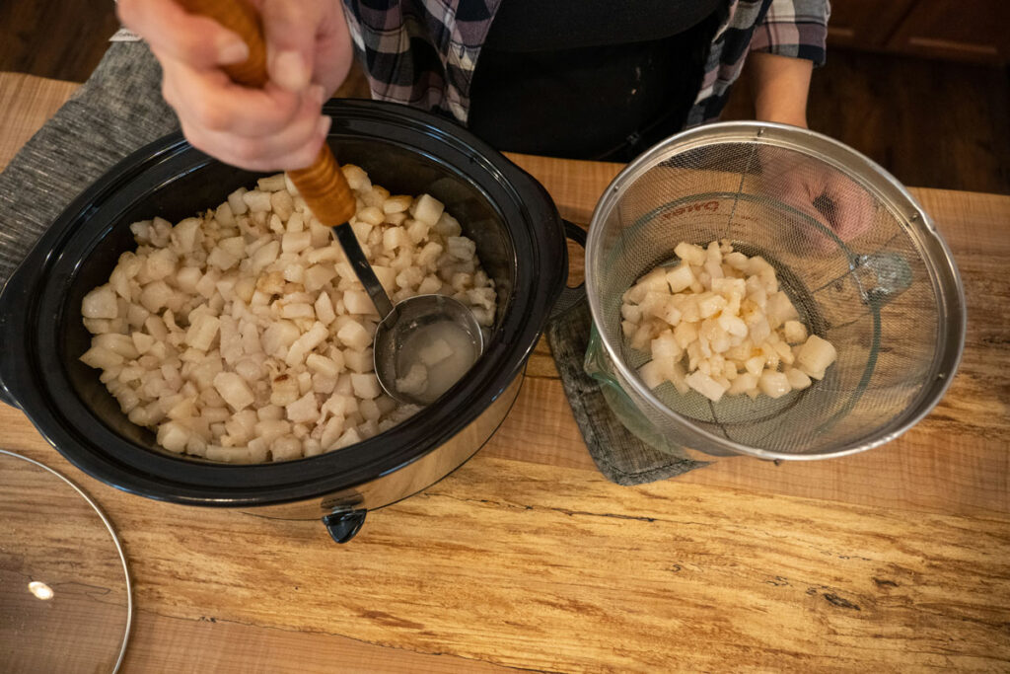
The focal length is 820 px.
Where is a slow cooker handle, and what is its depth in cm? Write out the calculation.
Position in the image: (571, 291)
Edges: (563, 312), (577, 224)
Span in pixels = √((577 - 563)² + (312 - 224)²) = 89 px
Physical span ≈ 5.5 cm
Distance = focal length × physical span / span in pixels = 820 × 5.5 / 89 = 50.7 cm
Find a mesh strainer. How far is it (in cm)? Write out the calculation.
Position in the image: (816, 264)
Edges: (601, 198), (953, 371)
Span in pixels = √((953 - 601)² + (371 - 198)²) = 392 px
Physical span ≈ 24.0 cm
Distance = focal length × physical span / span in pixels = 820 × 24.0 / 392 = 50.2 cm
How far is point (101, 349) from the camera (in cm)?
46.6
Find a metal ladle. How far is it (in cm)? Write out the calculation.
Position in the image: (406, 324)
Edges: (337, 226), (445, 390)
Span in pixels = √((445 - 337)² + (390 - 226)²) = 196 px
Physical span ≈ 11.9 cm
Distance = focal length × physical span / span in pixels = 820 × 11.9 / 196 = 49.8 cm
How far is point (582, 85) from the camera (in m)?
0.64
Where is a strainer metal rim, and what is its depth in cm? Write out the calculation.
Position in the image: (873, 185)
Edges: (618, 176), (964, 339)
Span in pixels = √((964 - 618)² + (339 - 176)²) = 382 px
Physical span ≈ 22.4 cm
Distance = focal length × physical span / span in pixels = 820 × 22.4 / 382 = 48.1 cm
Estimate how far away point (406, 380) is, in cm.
49.1
